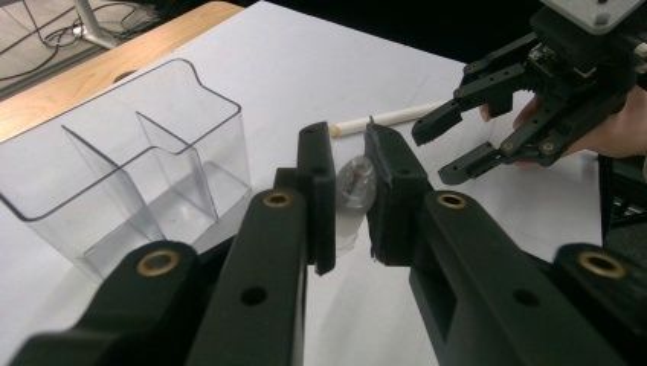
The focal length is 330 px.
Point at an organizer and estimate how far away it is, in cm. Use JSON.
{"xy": [124, 176], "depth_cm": 16.5}
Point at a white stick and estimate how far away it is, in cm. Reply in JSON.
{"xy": [353, 125], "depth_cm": 33.4}
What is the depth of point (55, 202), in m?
0.199
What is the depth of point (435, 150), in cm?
33.3
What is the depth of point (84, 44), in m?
1.534
